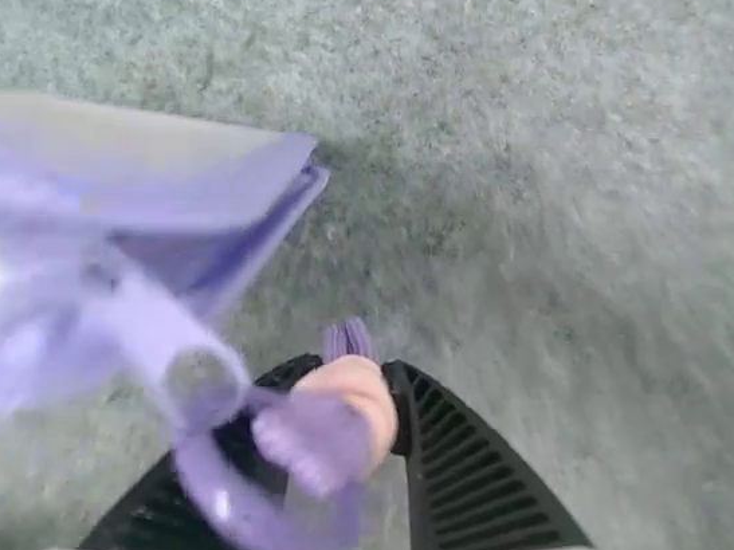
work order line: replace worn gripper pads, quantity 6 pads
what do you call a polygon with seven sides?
a heptagon
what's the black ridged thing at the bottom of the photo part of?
gripper
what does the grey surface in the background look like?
it has a mottled, speckled grey texture.
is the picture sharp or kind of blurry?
it's kind of blurry, especially the purple things up close.
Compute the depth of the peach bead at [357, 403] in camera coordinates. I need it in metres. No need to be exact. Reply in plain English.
0.12 m or so.
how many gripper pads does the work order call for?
6 pads
